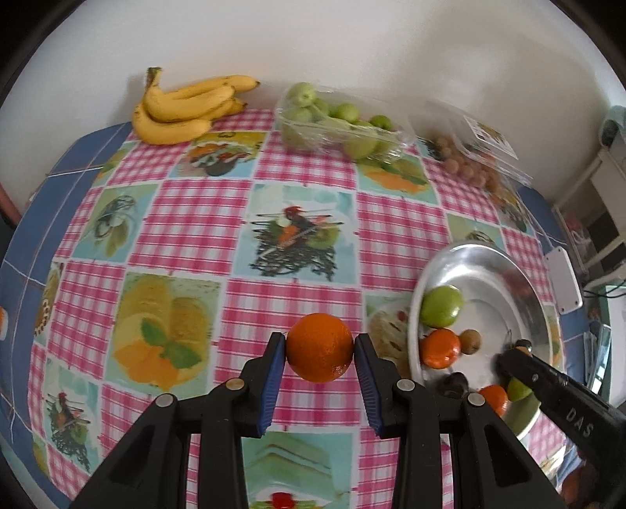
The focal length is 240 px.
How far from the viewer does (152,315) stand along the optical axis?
0.620 ft

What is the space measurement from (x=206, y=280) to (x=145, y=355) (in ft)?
0.32

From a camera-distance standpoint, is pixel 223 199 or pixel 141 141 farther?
pixel 141 141

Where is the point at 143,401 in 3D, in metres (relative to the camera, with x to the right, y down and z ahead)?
(-0.157, 0.114, 0.153)

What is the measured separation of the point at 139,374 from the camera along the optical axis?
0.16 m

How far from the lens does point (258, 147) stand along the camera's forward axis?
0.30m

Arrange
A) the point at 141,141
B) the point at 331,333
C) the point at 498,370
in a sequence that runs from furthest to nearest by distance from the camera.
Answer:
the point at 141,141 > the point at 498,370 > the point at 331,333

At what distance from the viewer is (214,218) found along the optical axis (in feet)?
0.79

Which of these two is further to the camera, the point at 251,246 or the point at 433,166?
the point at 433,166

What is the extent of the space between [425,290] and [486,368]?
0.424ft

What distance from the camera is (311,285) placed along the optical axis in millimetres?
224

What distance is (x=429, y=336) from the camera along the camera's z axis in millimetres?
195

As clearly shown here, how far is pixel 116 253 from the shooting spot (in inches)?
8.15

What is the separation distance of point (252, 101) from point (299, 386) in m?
0.45

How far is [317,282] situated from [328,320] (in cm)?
10.4

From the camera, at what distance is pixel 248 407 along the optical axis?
0.07m

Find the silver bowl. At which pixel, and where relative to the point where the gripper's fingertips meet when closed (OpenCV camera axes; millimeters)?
(475, 257), offset (189, -57, 111)

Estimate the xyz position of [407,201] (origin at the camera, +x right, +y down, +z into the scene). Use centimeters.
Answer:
(11.8, -9.7, 28.7)
